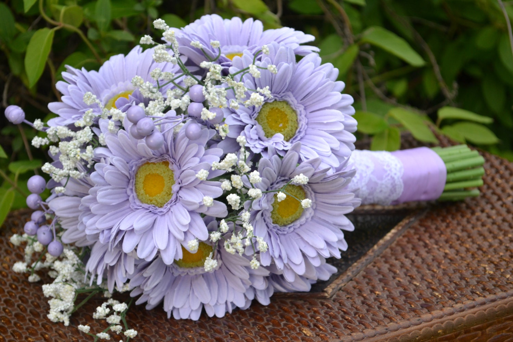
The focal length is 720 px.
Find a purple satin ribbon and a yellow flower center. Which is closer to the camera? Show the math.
Purple satin ribbon: at (421, 174), depth ≈ 60.9 cm
Yellow flower center: at (154, 183), depth ≈ 49.6 cm
Depths: 49.6 < 60.9
Answer: yellow flower center
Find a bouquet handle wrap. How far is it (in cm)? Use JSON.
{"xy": [398, 175], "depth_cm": 60.2}
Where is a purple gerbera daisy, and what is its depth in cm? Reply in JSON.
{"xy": [235, 38], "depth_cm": 55.1}
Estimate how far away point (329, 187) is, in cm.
51.1
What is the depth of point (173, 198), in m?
0.489
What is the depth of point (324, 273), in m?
0.540
